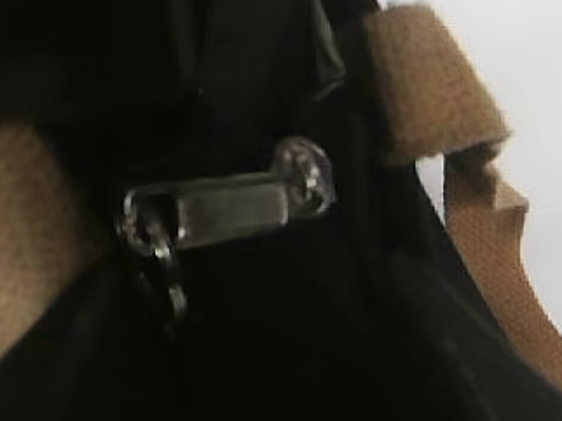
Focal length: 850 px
* **finger-to-zipper seen at (224, 203) gap (mm):** 25
